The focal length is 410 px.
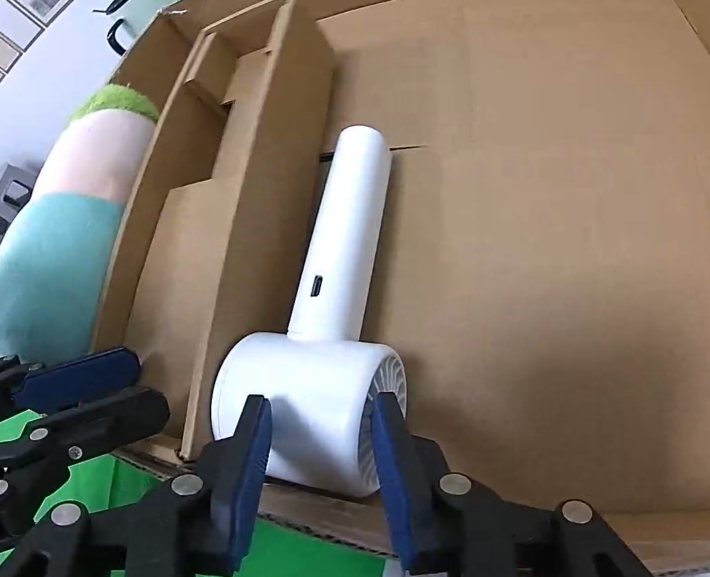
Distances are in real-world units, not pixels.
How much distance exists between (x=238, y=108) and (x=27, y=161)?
3.461 metres

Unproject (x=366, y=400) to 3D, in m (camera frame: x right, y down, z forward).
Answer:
(0.004, 0.035, 0.128)

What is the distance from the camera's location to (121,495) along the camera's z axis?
0.702 ft

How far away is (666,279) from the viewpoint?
14.3 centimetres

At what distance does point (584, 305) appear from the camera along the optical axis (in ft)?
0.511

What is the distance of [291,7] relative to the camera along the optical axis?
22.2 cm

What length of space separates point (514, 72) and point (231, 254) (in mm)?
188

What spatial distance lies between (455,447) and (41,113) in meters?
2.884

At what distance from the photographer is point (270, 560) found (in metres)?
0.167

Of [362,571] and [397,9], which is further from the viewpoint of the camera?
[397,9]

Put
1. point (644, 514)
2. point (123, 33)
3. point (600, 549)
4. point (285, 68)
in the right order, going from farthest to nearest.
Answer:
point (123, 33) > point (285, 68) > point (644, 514) > point (600, 549)

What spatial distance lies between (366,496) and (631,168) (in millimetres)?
189

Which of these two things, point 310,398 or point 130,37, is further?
point 130,37

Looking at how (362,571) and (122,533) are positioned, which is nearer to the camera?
(122,533)

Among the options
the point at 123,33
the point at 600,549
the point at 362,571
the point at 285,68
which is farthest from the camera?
the point at 123,33

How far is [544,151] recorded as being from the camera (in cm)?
18.5

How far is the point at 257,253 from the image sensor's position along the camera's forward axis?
18.3 cm

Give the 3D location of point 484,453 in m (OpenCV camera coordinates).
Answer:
(0.053, 0.065, 0.151)

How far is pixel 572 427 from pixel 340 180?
0.148 m

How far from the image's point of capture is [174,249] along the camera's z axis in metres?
0.203

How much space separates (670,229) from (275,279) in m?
0.189

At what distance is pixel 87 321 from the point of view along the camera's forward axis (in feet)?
0.608

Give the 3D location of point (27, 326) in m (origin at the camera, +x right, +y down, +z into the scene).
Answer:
(-0.169, 0.019, 0.165)
